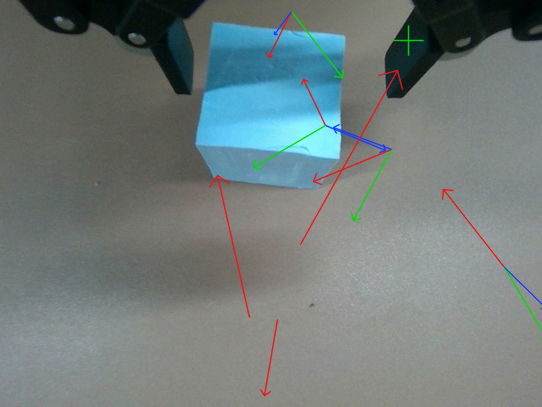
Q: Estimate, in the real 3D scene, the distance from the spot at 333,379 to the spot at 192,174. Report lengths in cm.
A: About 13.0 centimeters.
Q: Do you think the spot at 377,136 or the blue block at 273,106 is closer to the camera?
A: The blue block at 273,106 is nearer the lens.
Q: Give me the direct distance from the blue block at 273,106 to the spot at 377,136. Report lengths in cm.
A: Looks like 8.6 centimeters.
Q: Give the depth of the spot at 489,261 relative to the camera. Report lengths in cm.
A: Roughly 17.8 centimeters from the viewpoint.
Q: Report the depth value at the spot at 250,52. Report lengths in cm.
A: I'd estimate 13.4 centimeters.
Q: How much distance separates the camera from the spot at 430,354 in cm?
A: Somewhere near 16.8 centimeters.
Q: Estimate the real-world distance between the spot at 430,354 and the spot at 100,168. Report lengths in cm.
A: About 20.3 centimeters.
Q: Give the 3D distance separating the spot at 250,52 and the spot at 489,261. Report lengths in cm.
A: Approximately 16.5 centimeters.
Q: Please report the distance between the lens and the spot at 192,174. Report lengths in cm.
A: 18.3 centimeters.
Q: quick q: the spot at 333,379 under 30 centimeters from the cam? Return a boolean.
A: true
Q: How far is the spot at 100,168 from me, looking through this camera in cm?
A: 18.3 centimeters, roughly.
